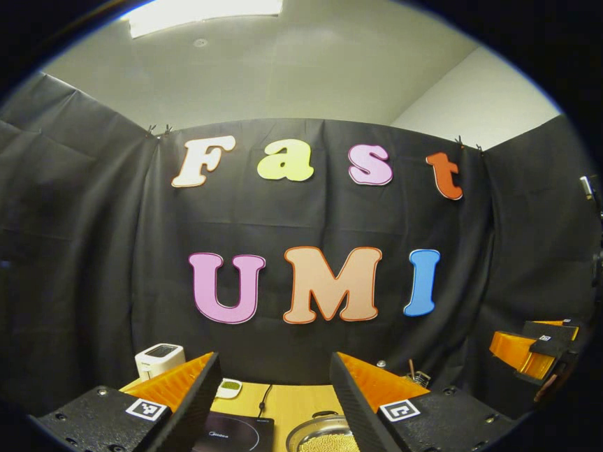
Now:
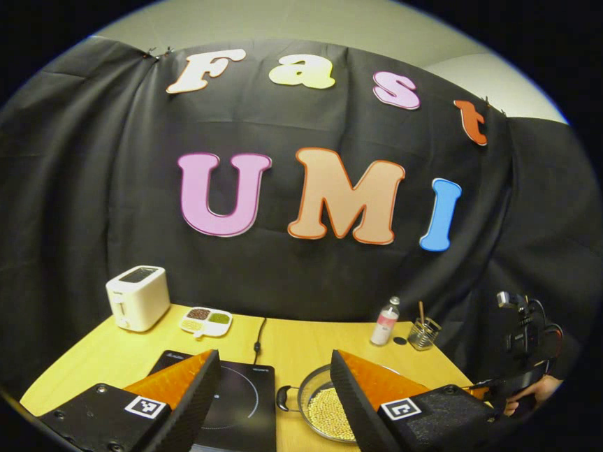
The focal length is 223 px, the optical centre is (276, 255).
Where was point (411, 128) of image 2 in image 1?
[385, 206]
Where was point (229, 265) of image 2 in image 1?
[237, 345]
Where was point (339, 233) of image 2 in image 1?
[328, 316]
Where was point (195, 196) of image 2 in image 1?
[205, 291]
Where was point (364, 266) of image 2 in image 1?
[354, 338]
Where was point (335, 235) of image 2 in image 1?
[323, 318]
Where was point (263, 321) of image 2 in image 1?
[268, 387]
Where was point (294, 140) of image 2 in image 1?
[283, 238]
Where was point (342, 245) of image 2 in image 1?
[331, 324]
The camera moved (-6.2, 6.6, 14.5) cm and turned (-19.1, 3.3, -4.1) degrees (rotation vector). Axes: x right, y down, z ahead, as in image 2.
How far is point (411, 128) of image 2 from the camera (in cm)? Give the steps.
In image 1: (385, 206)
Lens distortion: too large to triangulate
Depth ≈ 53.6 cm
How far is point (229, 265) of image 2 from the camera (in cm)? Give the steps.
In image 1: (237, 345)
Lens distortion: too large to triangulate
Depth ≈ 70.9 cm
